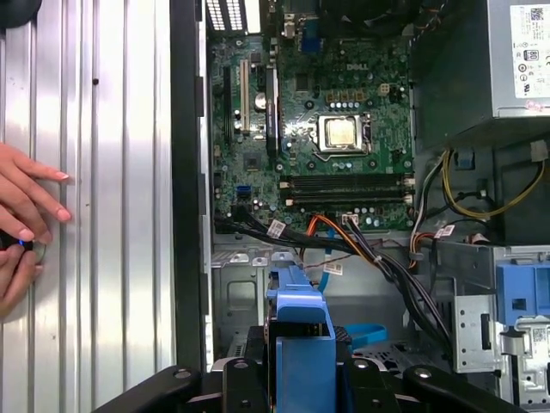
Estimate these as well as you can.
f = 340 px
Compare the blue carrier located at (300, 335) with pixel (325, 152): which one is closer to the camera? The blue carrier located at (300, 335).
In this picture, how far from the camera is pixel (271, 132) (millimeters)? 353 mm.
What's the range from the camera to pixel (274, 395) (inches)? 4.7 in.
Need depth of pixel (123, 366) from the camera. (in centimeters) 43.1 cm.
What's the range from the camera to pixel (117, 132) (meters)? 0.442 m.
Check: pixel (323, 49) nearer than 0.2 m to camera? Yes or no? No.
